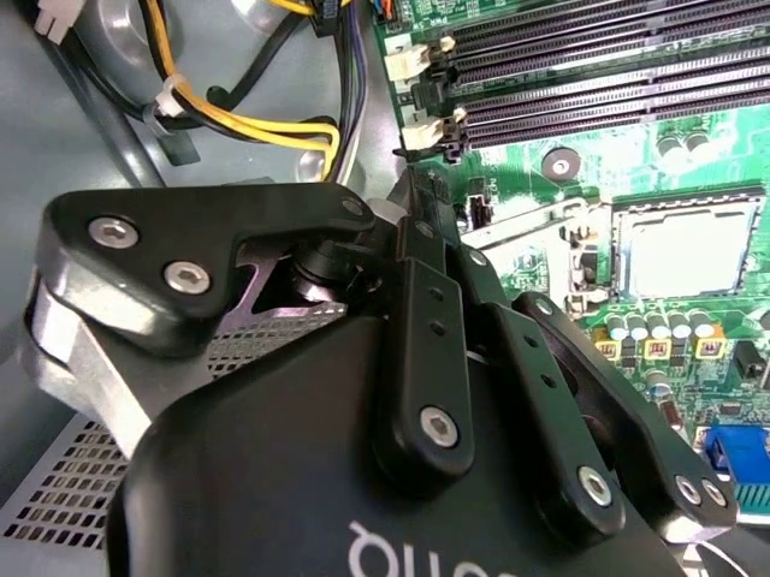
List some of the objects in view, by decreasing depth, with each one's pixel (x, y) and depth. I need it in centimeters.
green motherboard: [609, 160], 15.3 cm
yellow and black cable: [282, 134], 11.9 cm

